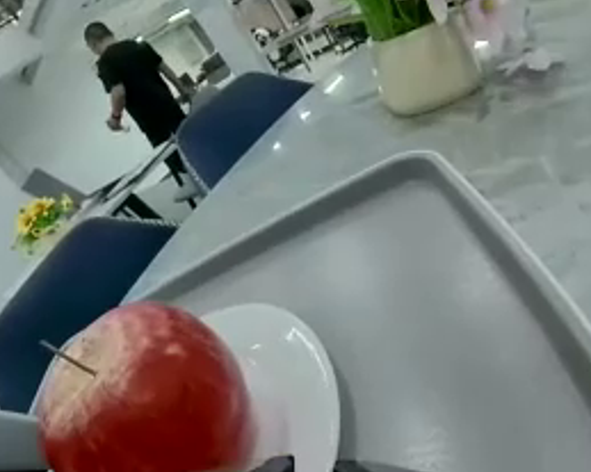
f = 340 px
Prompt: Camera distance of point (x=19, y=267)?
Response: 215.7 cm

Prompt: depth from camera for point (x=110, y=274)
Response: 47.0 cm

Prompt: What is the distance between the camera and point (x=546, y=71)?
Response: 27.3 cm

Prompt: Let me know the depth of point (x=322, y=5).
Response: 32.2 cm

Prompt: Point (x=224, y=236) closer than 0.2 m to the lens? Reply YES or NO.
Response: NO

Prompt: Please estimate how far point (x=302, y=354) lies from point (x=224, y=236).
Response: 23.0 cm

